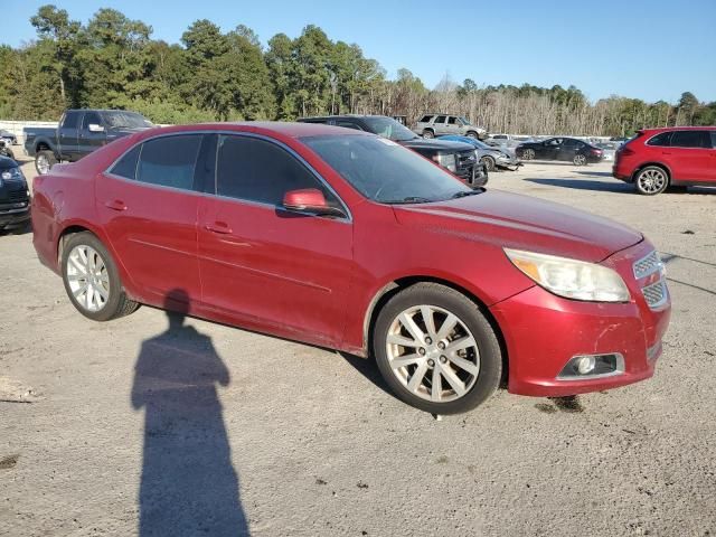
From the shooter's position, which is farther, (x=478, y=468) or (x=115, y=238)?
(x=115, y=238)

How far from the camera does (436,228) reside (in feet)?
10.3

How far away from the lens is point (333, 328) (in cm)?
343

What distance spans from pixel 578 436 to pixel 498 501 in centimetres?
78

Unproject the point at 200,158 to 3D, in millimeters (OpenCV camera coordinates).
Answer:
(-1117, -783, 4016)

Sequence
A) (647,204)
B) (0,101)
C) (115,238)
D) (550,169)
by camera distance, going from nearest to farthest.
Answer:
(115,238) → (647,204) → (550,169) → (0,101)

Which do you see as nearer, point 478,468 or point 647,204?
point 478,468

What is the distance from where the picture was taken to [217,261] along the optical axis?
3791 mm

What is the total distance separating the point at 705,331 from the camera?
14.7ft

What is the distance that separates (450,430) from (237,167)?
2.20 meters

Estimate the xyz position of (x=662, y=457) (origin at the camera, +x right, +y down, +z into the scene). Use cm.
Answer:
(151, 94, 280)

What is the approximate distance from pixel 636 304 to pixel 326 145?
7.08ft

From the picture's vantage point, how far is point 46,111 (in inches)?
2687

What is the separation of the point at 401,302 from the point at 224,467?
125 cm

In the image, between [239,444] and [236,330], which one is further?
[236,330]

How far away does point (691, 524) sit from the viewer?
2.32 metres

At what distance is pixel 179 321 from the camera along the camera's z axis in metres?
4.65

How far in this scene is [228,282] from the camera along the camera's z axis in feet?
12.4

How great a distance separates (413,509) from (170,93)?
252ft

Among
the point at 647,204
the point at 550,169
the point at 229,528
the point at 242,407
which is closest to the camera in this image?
the point at 229,528

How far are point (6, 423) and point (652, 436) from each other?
11.4ft

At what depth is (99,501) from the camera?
8.02ft

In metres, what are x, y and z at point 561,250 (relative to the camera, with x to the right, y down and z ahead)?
(1.06, -0.10, 2.96)
